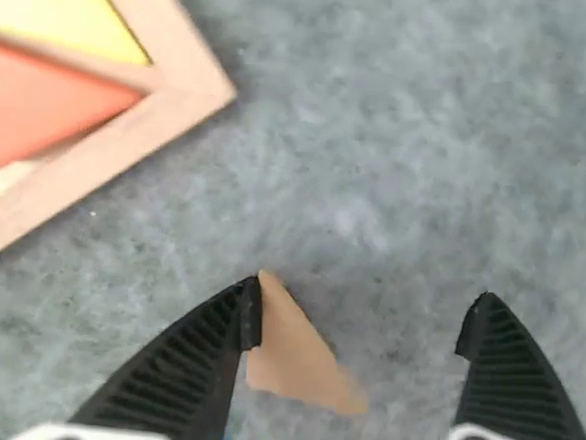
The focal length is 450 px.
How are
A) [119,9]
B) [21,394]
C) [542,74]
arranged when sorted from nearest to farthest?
[119,9] < [542,74] < [21,394]

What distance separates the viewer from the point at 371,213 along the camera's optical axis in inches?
4.65

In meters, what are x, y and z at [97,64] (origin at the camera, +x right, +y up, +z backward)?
(-0.039, 0.031, -0.090)

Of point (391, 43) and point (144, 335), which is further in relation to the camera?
point (144, 335)

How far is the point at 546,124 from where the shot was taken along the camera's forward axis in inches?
4.43

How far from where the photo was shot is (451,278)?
0.421 ft

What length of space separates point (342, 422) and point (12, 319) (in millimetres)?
102

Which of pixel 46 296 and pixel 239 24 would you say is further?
pixel 46 296

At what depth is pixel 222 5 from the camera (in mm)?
95

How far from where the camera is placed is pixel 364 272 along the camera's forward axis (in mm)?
125

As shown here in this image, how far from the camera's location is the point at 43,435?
6.8cm

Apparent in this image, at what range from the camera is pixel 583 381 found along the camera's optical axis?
14.9cm

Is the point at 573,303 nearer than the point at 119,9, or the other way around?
the point at 119,9

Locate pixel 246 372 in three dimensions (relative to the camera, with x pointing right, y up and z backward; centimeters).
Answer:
(-1.3, -4.3, -12.9)

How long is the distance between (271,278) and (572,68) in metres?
0.090

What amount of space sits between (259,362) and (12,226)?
70 mm

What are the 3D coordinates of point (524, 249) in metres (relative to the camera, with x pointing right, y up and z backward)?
(0.065, -0.008, -0.126)

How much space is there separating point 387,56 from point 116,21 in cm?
5.7

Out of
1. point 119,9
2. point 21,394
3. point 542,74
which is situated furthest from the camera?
point 21,394

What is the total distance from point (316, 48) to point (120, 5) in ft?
0.133

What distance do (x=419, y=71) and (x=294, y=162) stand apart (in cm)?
3.6

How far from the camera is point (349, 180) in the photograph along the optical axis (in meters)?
0.114

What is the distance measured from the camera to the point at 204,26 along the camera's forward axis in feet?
0.317
